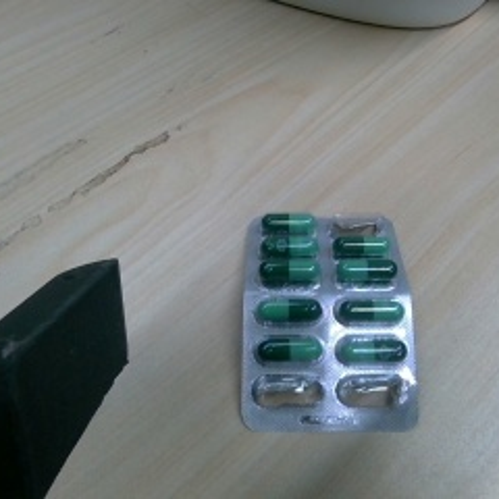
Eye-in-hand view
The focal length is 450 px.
Would you mind estimating how wide the blister pack is? A rough figure will do.
6 centimetres
